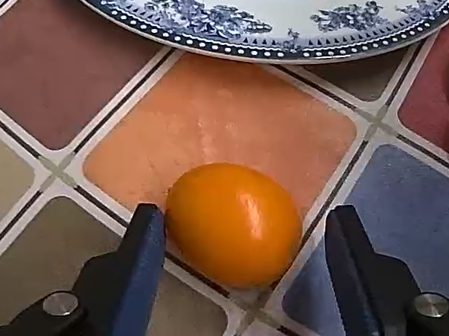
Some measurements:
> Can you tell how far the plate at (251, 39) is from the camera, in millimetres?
The plate at (251, 39) sits about 158 millimetres away.
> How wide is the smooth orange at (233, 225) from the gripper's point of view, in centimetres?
I'd estimate 3.7 centimetres.
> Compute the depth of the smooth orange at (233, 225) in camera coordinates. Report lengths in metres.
About 0.111 metres from the camera.
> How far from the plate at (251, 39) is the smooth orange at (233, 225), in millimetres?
Somewhere around 69 millimetres.
